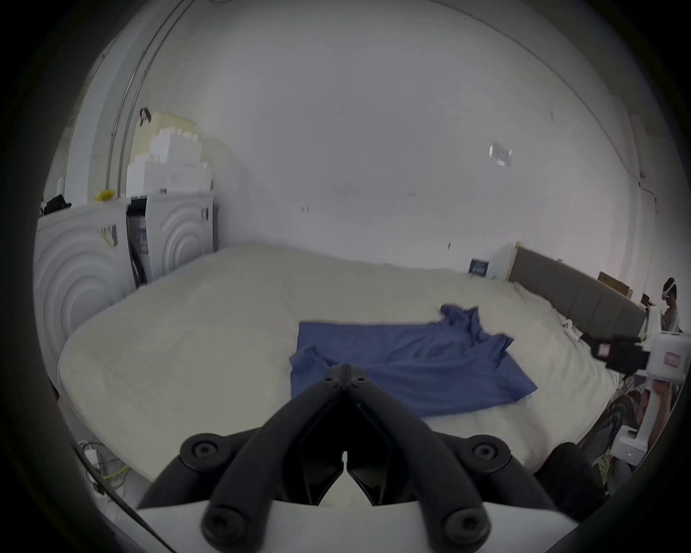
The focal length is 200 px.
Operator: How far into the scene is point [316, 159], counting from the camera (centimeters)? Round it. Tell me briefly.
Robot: 112cm.
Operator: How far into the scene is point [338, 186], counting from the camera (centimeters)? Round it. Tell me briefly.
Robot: 118cm.
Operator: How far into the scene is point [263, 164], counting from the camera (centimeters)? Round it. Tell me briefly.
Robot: 112cm.
